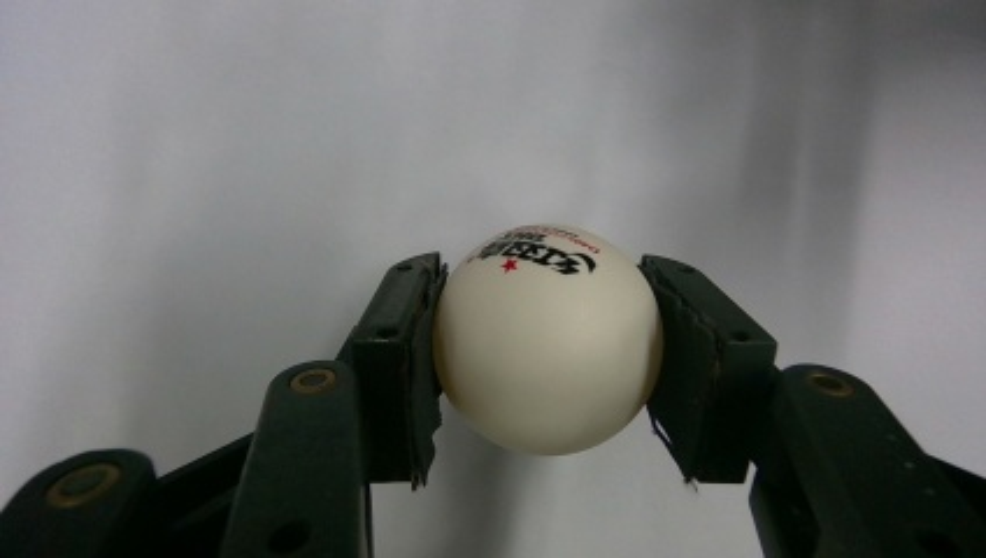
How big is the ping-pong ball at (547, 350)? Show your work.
Actual size: about 3.2 cm
Opposite edges: (547, 226), (547, 454)
Apparent size = 454 - 226 = 228 px
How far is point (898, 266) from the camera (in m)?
0.150
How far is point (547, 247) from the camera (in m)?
0.068
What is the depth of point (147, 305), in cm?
12.1
